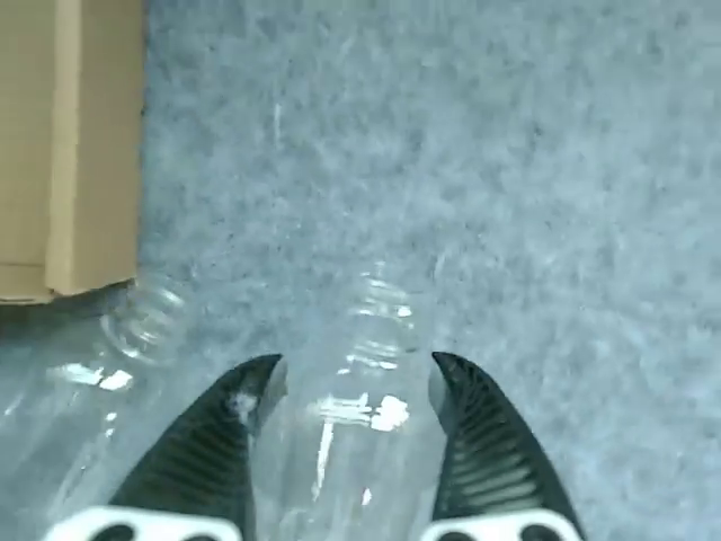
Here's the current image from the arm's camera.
Camera distance of the point at (184, 452)? Use m. Round it. -> 0.08
Distance of the point at (220, 500) from the lens? Use m. Round it. -> 0.08
Which object lies further away from the lens, the cardboard box located at (71, 148) or the point at (150, 50)? -> point at (150, 50)
